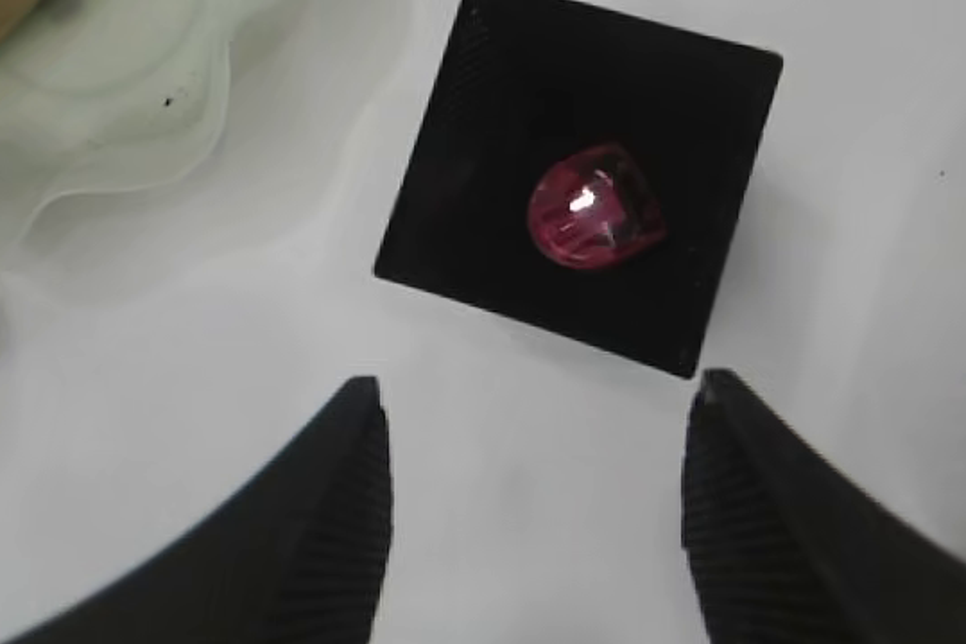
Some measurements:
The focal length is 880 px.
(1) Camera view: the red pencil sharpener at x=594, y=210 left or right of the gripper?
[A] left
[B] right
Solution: [B] right
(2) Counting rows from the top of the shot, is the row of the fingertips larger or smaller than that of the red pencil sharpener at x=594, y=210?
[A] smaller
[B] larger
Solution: [B] larger
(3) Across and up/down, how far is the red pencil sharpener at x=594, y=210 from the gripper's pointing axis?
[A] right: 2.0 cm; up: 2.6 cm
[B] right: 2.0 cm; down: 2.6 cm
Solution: [B] right: 2.0 cm; down: 2.6 cm
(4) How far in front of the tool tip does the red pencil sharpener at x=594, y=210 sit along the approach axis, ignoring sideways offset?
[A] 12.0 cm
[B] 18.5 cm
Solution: [A] 12.0 cm
